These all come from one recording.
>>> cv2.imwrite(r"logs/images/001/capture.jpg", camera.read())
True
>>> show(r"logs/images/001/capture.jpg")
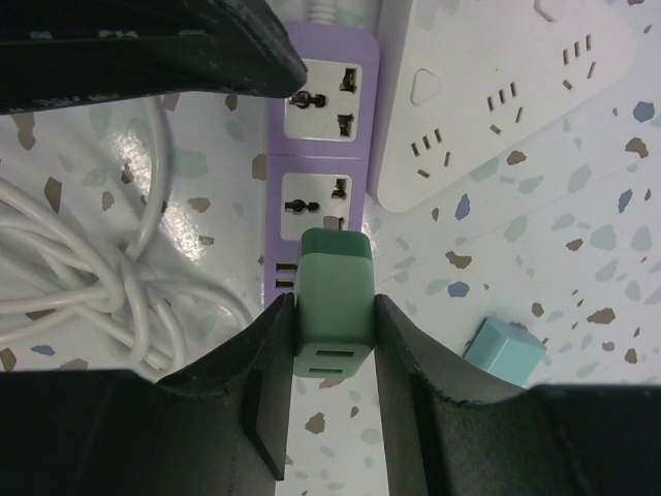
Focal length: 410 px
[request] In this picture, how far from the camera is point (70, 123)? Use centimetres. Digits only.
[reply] 19.1
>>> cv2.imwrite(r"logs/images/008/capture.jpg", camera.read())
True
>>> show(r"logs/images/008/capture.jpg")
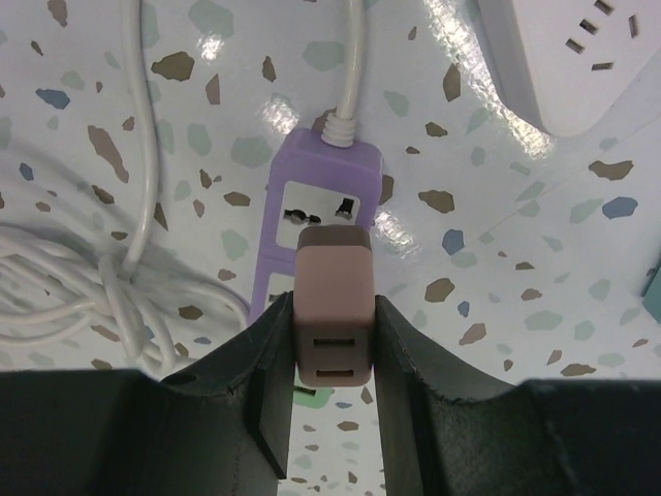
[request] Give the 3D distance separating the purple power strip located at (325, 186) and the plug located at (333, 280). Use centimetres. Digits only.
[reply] 5.7
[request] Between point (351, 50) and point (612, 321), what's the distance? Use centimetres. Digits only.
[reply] 20.9
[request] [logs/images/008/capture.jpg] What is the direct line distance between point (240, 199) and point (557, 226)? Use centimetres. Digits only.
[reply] 16.5
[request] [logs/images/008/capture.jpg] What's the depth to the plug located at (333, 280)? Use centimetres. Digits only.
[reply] 13.2
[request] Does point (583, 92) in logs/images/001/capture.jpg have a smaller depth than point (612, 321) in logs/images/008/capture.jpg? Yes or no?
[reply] yes
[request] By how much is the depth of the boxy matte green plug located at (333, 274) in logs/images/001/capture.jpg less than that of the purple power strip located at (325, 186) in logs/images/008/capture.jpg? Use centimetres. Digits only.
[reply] 3.5
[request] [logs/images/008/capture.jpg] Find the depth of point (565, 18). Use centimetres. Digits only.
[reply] 13.0
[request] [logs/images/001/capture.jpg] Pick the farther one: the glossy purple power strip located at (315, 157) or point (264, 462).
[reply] glossy purple power strip located at (315, 157)
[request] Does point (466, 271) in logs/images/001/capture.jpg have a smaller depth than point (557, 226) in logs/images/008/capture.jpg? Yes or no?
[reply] no
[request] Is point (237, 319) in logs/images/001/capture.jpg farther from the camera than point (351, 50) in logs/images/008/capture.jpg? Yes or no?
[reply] yes
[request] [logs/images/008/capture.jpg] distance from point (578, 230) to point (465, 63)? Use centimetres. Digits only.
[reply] 10.4
